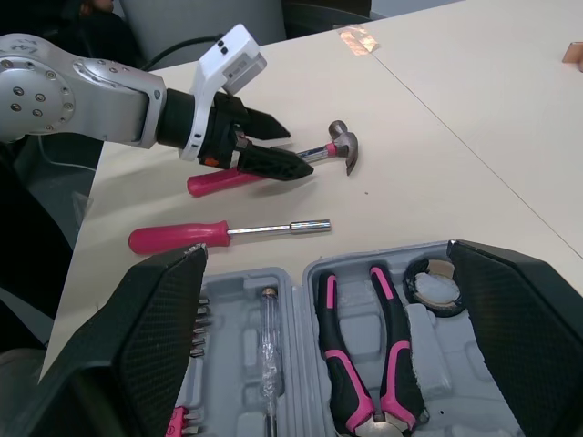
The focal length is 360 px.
Question: Ranking the point at [493, 279] and the point at [111, 253] by distance from the camera, which comes out farther?
Answer: The point at [111, 253] is further.

Question: Determine whether the point at [561, 302] is positioned at a distance of less than 4.8 inches from the camera. Return a boolean.
Answer: true

Question: distance from camera to the point at [195, 210]?
Answer: I'd estimate 14.0 inches.

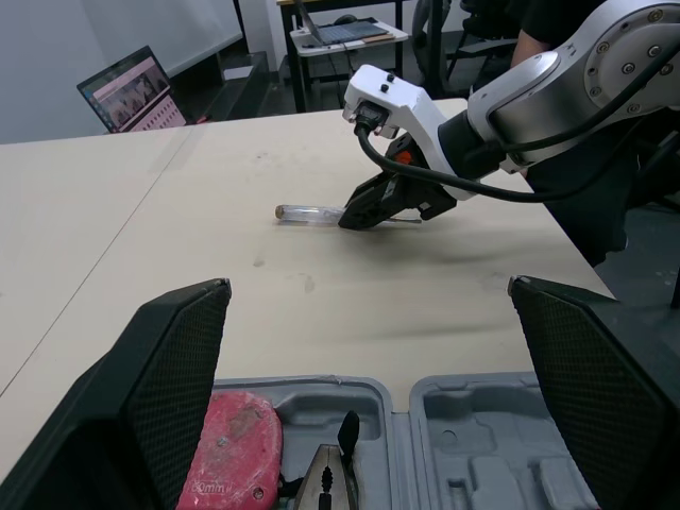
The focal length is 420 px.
Question: Ranking the point at [133, 323] and the point at [235, 167] by distance from the camera, which comes out farther?
Answer: The point at [235, 167] is further.

Question: Determine whether the point at [407, 100] is positioned at a distance of less than 20 inches from the camera. Return a boolean.
Answer: true

Question: distance from camera to the point at [417, 277]?
Answer: I'd estimate 12.5 inches.

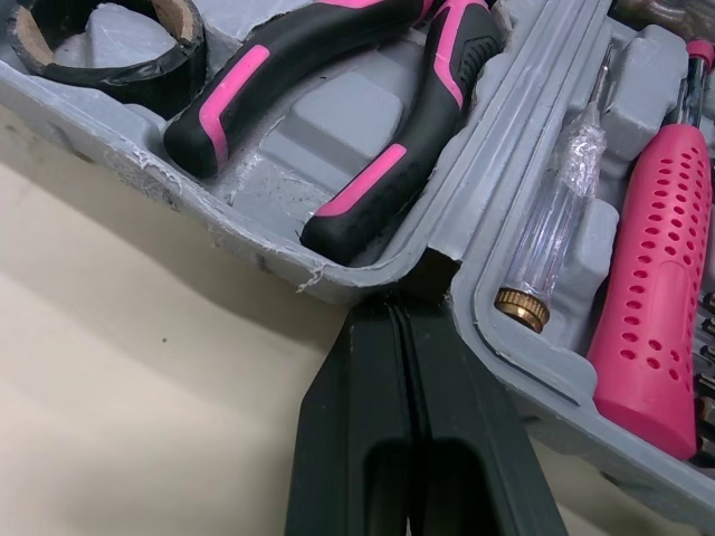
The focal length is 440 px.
Question: Determine whether the point at [337, 123] is positioned at a distance of less than 3 inches from the camera. Return a boolean.
Answer: false

Question: distance from camera to the point at [292, 204]?
Answer: I'd estimate 3.8 inches.

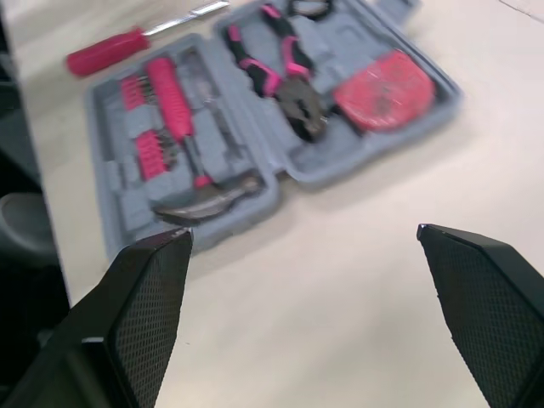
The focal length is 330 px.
Question: Determine whether the point at [284, 222] is positioned at a distance of less than 4 inches from the camera. Return a boolean.
Answer: false

Question: distance from camera to the point at [338, 194]?
Answer: I'd estimate 8.8 inches.

